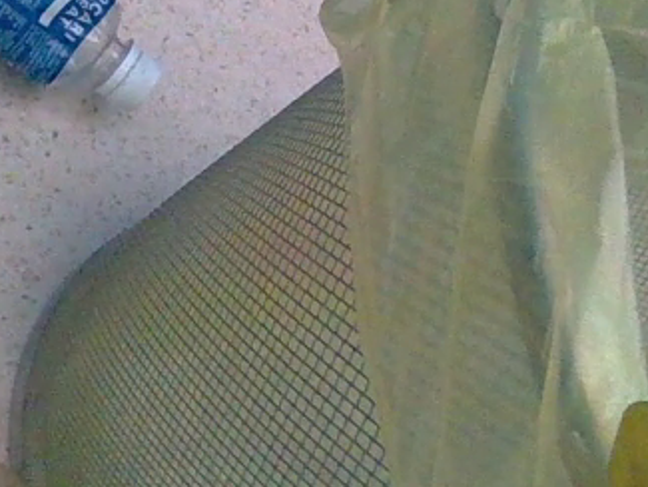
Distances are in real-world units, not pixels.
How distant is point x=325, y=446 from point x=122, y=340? 4.2 inches
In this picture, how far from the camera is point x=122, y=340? 10.4 inches
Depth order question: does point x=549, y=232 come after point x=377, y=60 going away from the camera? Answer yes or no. No
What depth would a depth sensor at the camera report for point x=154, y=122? 16.6 inches
